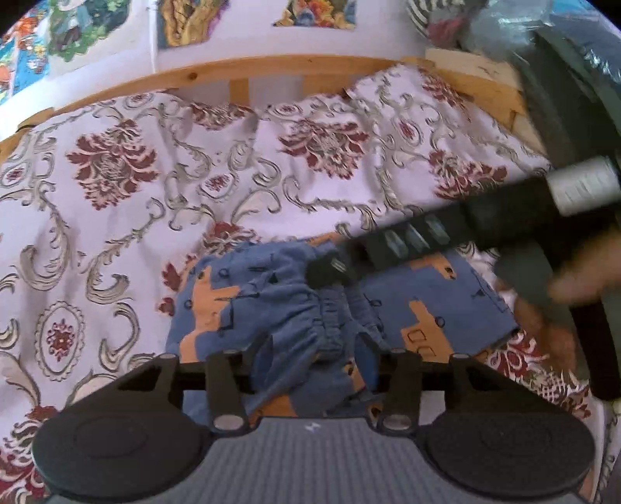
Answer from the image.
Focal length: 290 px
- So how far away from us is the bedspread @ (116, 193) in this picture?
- 32.8 centimeters
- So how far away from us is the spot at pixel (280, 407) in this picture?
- 15.5 centimeters
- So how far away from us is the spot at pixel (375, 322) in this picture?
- 21.8 centimeters
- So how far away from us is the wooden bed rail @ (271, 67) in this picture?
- 56.5 centimeters
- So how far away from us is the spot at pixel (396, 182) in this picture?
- 40.7 centimeters
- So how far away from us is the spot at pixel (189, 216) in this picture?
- 34.3 centimeters
